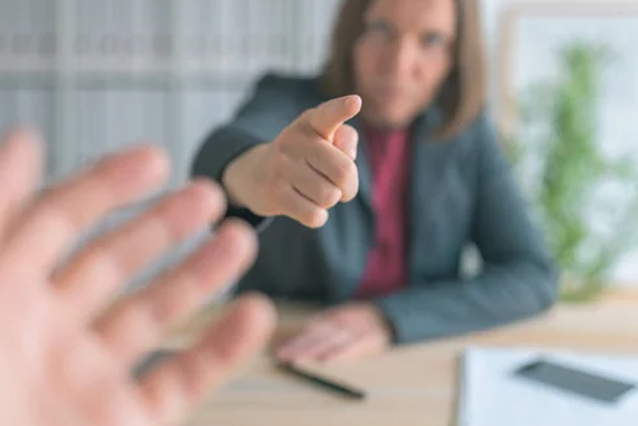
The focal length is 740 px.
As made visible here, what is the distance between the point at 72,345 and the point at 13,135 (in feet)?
0.32

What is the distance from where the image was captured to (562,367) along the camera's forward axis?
86 centimetres

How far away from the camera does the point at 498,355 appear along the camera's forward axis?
0.93m

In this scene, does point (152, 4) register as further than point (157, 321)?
Yes

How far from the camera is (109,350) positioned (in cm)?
35

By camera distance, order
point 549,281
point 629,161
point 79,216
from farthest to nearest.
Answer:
1. point 629,161
2. point 549,281
3. point 79,216

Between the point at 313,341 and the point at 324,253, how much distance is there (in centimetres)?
31

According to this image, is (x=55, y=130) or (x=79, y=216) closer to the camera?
(x=79, y=216)

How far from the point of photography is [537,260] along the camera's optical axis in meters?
1.24

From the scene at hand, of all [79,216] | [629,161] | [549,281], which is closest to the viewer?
[79,216]

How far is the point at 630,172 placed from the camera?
7.32 feet

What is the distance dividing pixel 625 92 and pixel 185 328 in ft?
6.31

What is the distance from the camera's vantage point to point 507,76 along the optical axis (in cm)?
244

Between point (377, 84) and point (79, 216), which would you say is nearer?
point (79, 216)

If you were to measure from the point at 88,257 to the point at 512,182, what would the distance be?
1103 mm

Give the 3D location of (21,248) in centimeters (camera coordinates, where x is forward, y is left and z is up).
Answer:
(31, 13, -2)

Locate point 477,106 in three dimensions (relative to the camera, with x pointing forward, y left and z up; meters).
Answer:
(1.37, -0.29, 0.20)

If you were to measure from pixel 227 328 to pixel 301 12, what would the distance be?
2035 mm

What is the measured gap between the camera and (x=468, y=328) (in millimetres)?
1049

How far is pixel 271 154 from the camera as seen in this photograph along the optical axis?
0.68m

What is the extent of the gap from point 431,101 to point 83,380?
42.8 inches

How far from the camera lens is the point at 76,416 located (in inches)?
13.0

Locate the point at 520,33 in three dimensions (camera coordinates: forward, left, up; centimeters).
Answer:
(246, -67, 59)
